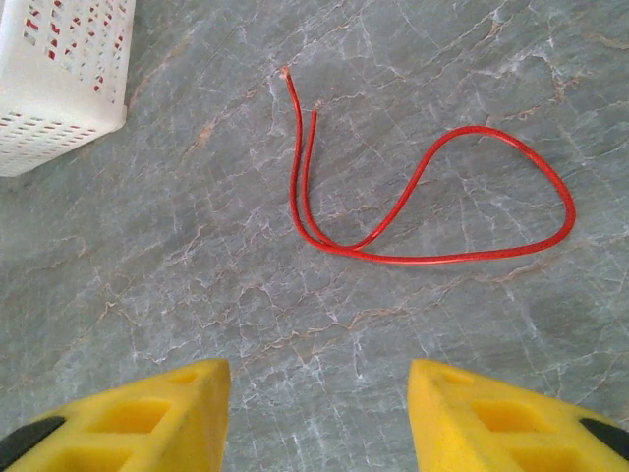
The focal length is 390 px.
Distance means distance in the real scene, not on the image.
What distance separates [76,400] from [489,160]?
328 millimetres

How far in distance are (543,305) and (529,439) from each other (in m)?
0.110

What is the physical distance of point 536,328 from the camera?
15.2 centimetres

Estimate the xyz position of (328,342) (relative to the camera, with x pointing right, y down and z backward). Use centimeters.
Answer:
(0.5, 5.6, -19.5)

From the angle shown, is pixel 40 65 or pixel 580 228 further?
pixel 40 65

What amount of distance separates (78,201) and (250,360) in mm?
248

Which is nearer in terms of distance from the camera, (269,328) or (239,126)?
(269,328)

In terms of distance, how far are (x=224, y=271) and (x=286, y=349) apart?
66 millimetres

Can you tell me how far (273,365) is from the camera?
209 millimetres

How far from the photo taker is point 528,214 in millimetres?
162

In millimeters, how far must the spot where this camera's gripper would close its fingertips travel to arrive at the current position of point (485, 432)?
42

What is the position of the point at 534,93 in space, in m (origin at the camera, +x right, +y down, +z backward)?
(0.097, -0.062, -0.171)

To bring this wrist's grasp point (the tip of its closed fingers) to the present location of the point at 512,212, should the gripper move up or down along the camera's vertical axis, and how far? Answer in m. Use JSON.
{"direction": "up", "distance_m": 0.044}

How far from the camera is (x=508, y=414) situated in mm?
71

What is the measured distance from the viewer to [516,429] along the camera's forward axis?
0.234 feet

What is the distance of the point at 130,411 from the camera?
0.071 metres

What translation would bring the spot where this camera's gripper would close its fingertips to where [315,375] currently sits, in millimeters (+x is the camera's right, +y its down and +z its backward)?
(-2, 37, -101)

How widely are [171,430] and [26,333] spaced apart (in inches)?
14.94

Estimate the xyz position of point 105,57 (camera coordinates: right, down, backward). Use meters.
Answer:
(-0.184, -0.151, -0.328)

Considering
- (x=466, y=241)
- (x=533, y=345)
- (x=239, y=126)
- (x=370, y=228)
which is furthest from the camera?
(x=239, y=126)

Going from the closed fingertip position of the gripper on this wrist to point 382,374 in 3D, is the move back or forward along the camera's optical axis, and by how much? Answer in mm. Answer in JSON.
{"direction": "forward", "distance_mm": 85}

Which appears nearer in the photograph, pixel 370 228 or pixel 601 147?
pixel 601 147

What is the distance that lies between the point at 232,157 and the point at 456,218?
0.154m

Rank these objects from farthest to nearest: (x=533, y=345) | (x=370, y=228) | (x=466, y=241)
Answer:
(x=370, y=228)
(x=466, y=241)
(x=533, y=345)

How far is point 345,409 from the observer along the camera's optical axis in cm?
18.3

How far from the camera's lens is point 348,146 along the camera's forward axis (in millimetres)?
215

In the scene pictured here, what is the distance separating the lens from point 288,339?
20.7 cm
